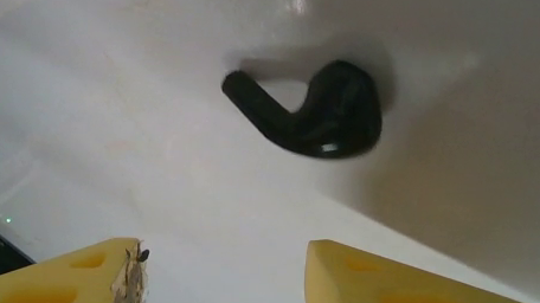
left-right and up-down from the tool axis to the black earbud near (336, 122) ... 0.7 inches to the right, 1.3 inches up.
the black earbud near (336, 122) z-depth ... 3.0 inches.
